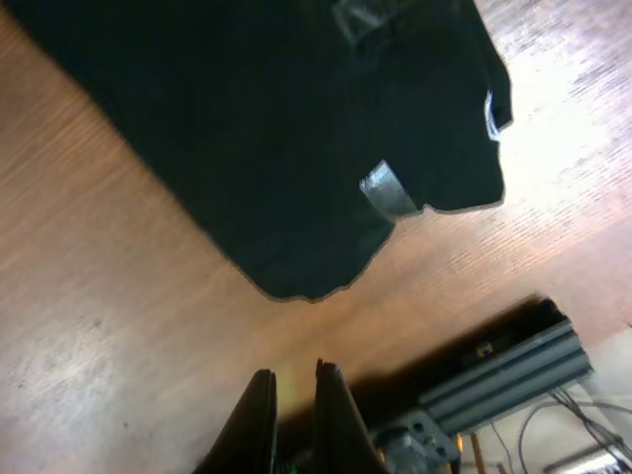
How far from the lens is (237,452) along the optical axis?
0.196 ft

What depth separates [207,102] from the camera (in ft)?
0.600

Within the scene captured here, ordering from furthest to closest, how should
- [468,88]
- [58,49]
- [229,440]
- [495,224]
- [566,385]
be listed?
[566,385] → [495,224] → [468,88] → [58,49] → [229,440]

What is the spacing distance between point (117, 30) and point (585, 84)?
21.0cm

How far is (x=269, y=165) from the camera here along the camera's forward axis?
20.1 centimetres

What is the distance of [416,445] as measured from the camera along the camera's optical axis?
11.57 inches

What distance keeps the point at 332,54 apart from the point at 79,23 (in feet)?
0.337

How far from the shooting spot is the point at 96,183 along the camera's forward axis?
0.195 metres

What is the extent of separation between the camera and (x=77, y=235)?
206 mm

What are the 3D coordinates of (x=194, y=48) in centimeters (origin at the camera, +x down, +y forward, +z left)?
(-7.8, 17.2, 5.0)

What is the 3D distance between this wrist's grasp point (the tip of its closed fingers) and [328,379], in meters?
0.016

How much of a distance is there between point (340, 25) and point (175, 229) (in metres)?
0.123

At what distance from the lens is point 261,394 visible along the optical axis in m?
0.078

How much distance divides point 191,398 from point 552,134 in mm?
261

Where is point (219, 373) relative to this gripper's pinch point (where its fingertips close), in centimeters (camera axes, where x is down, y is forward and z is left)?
(5.3, 17.7, 5.4)

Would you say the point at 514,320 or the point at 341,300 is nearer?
the point at 341,300

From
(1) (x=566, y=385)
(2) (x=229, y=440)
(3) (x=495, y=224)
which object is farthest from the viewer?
(1) (x=566, y=385)

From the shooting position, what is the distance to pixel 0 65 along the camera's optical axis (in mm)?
163

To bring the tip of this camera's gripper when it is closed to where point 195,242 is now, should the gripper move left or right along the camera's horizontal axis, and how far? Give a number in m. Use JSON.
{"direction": "left", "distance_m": 0.054}

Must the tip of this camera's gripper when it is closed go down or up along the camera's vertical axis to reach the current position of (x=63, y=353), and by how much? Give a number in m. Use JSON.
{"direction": "down", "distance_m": 0.036}

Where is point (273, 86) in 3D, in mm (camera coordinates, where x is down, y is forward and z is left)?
(-65, 184, 19)

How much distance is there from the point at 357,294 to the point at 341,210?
61 millimetres

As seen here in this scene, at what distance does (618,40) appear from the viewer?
0.201 m

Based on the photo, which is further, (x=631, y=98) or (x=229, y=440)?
(x=631, y=98)

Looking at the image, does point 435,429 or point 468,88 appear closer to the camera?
point 468,88

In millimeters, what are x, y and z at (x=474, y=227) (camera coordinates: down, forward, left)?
(-5, 242, -86)

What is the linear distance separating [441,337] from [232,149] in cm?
18.2
